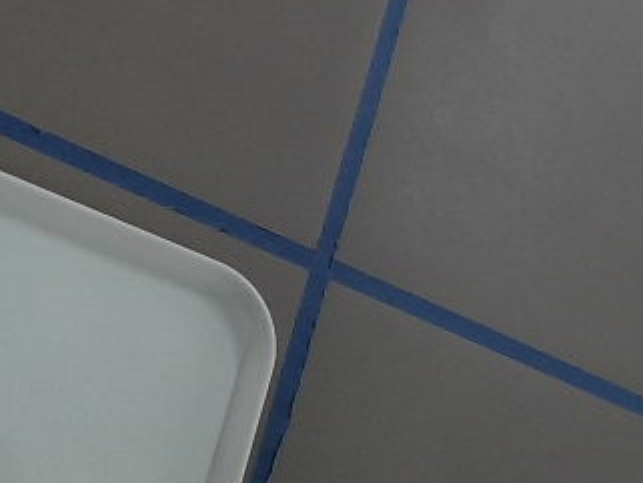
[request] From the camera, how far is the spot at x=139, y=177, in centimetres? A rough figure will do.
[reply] 39cm, roughly.
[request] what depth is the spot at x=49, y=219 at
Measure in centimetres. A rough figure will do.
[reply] Estimated at 36cm.
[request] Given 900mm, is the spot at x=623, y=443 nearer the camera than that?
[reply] Yes.
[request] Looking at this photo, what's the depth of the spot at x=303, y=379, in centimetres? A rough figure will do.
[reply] Its depth is about 39cm.
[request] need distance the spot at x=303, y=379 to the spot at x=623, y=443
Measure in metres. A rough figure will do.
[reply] Looks like 0.17m.
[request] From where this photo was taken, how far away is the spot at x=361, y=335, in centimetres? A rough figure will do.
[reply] It's roughly 41cm from the lens.
